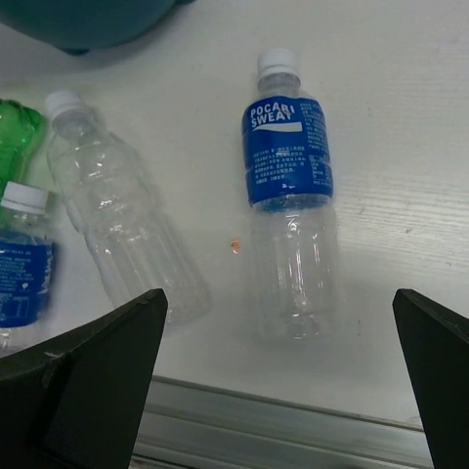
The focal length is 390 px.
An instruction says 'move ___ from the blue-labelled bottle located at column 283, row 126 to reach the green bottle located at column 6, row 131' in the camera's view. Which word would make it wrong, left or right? right
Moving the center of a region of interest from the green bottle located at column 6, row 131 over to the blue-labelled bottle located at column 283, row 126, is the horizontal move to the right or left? right
